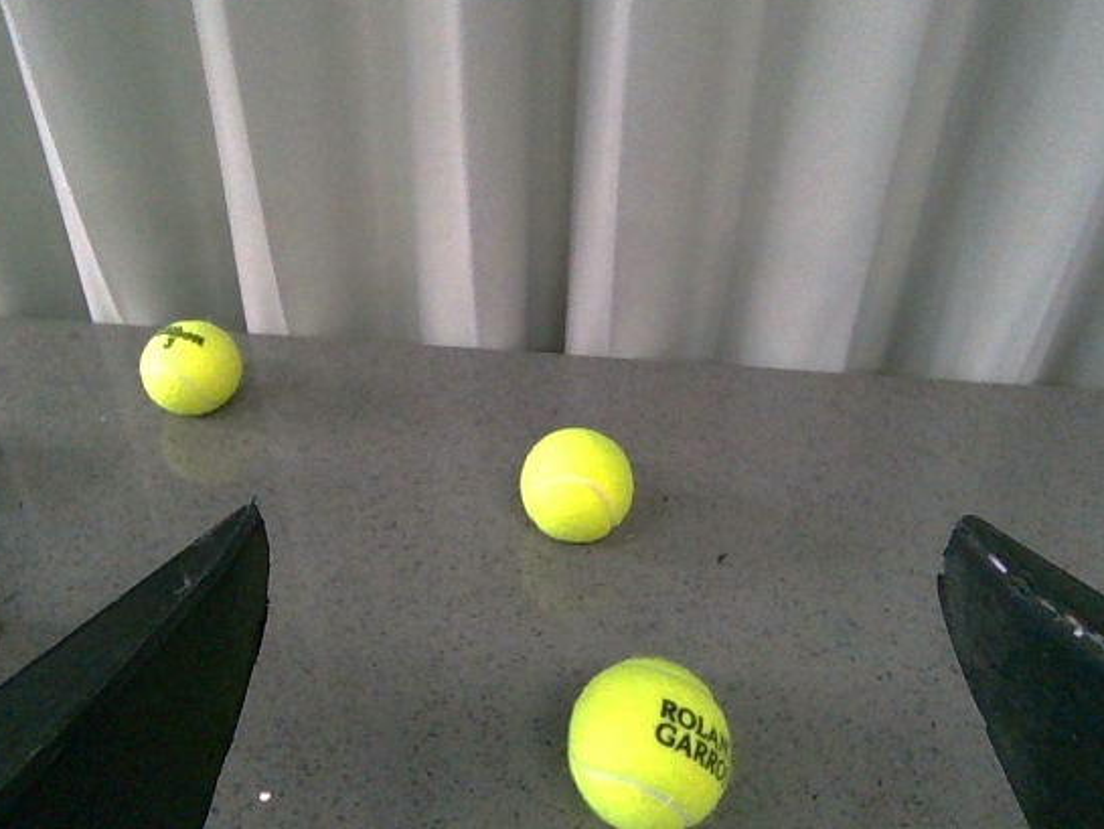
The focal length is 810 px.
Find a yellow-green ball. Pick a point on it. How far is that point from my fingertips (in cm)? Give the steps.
Where the fingertips would meet: pixel (588, 533), depth ≈ 10.0 cm
Yellow-green ball: pixel (189, 363), depth ≈ 55.6 cm
Forward = object depth - fingertip depth = 55.6 - 10.0 = 45.6 cm
Right of the fingertips ≈ -24.0 cm
Down from the fingertips ≈ -1.5 cm
Total distance = √(forward² + right² + down²) = √(45.6² + (-24.0)² + (-1.5)²) = 51.6 cm
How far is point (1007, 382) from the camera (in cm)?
66.7
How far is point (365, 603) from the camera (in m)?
0.438
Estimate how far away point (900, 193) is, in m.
0.604
